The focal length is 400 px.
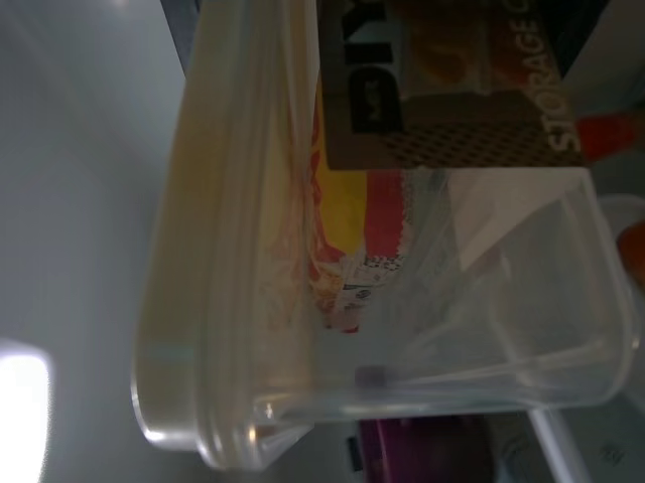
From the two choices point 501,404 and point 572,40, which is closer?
point 572,40

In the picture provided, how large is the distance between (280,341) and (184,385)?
0.03 meters

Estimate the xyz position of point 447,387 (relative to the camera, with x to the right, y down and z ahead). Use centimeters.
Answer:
(3.2, 3.6, 10.3)

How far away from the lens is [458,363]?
0.10 metres

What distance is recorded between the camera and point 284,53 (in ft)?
0.23

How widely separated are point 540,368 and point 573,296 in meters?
0.02

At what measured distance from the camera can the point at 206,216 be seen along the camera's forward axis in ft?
0.17

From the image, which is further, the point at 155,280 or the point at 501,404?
the point at 501,404

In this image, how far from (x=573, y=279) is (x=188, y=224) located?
0.09m

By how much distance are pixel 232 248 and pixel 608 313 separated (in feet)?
0.36

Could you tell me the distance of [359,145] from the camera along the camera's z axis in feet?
0.18

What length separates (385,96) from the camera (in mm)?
58

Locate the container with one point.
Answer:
(404, 253)

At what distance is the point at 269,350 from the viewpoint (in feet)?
0.21

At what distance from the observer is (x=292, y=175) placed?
2.92 inches

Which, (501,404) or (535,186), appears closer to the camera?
(535,186)

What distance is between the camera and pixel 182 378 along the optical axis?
49mm

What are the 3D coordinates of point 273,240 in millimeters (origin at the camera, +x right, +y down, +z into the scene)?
(-8, -1, 64)
